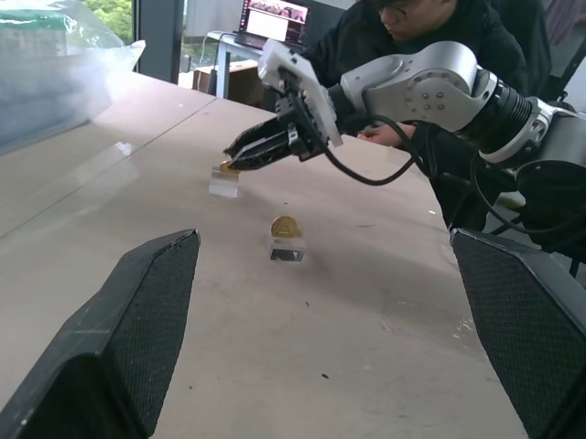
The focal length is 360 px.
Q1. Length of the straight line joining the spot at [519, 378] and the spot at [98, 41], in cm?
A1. 48.4 cm

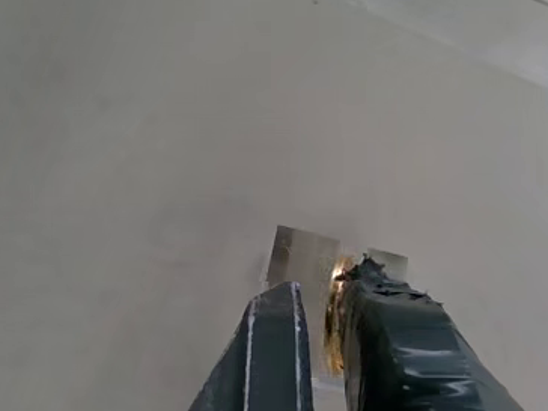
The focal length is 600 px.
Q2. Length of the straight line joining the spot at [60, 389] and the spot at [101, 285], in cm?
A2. 2.7 cm

